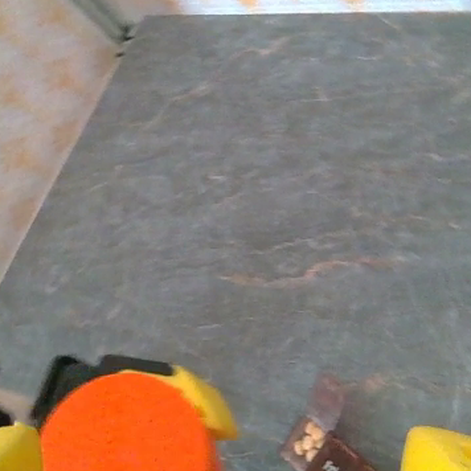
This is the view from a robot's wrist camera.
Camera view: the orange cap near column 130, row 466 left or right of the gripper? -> left
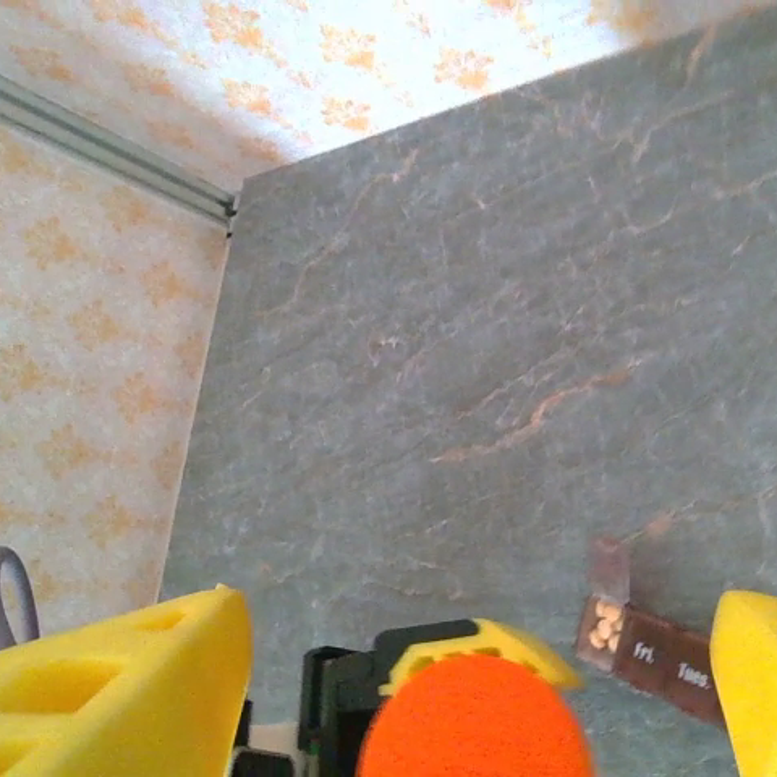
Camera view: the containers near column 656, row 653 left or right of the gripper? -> right
